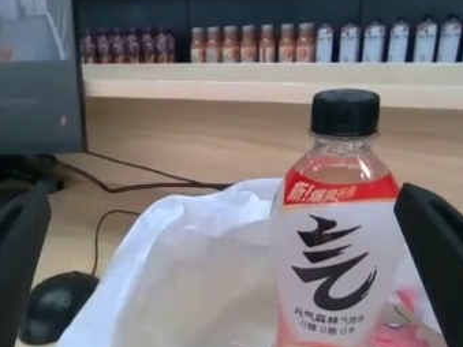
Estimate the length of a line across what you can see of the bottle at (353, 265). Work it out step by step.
Real size ≈ 5.5 cm
Opposite edges: (278, 264), (397, 266)
Size in the image = sqrt((397 - 278)^2 + (266 - 264)^2) = 119 px
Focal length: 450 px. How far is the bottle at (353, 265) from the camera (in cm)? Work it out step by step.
Distance from the camera = focal length * real size / size in the image = 450 * 5.5 / 119 = 20.8 cm
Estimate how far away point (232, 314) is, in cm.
38.8
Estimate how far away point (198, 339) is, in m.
0.358
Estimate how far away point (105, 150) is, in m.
0.654
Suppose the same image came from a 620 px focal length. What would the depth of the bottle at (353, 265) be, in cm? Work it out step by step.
Distance from the camera = focal length * real size / size in the image = 620 * 5.5 / 119 = 28.7 cm
